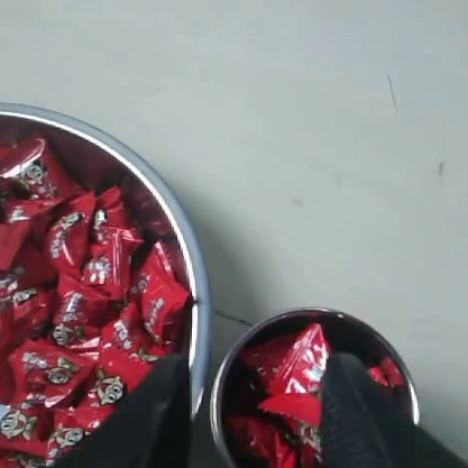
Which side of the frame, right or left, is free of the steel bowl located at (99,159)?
Right

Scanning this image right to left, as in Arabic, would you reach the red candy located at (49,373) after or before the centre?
After

